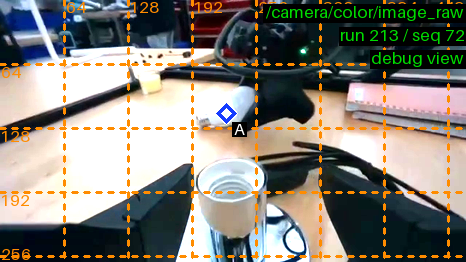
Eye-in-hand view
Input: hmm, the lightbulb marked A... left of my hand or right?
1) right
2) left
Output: 2) left
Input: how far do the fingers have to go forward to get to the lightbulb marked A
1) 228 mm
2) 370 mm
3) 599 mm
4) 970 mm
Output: 1) 228 mm
